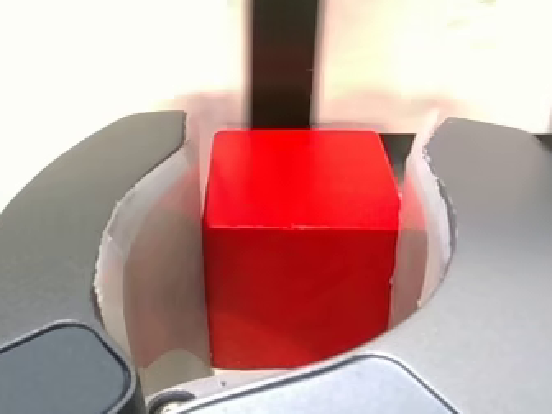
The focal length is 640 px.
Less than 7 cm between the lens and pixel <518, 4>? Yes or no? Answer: No
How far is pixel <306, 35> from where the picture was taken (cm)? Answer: 15.8 cm
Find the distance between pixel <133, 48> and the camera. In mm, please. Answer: 157 mm
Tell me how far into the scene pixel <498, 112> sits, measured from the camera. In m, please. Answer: 0.173 m
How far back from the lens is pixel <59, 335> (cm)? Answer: 7.1 cm
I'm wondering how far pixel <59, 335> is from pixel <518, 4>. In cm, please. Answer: 13.4 cm
